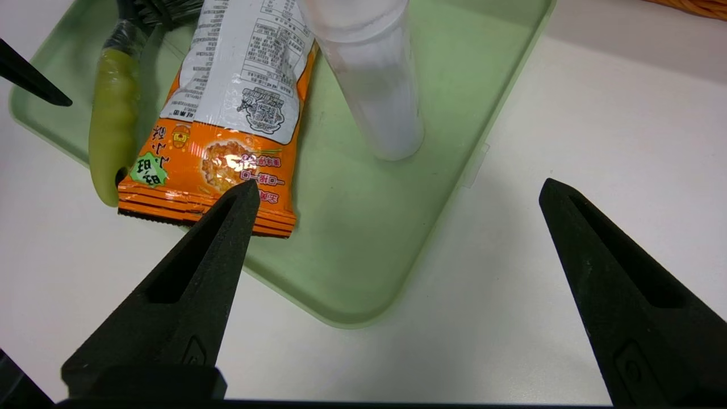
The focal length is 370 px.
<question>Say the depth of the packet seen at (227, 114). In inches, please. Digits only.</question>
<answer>8.3</answer>
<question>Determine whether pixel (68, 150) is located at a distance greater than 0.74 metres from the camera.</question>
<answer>No.</answer>
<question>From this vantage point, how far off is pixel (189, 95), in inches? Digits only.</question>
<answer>8.6</answer>
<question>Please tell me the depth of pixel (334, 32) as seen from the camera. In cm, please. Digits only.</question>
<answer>12.4</answer>
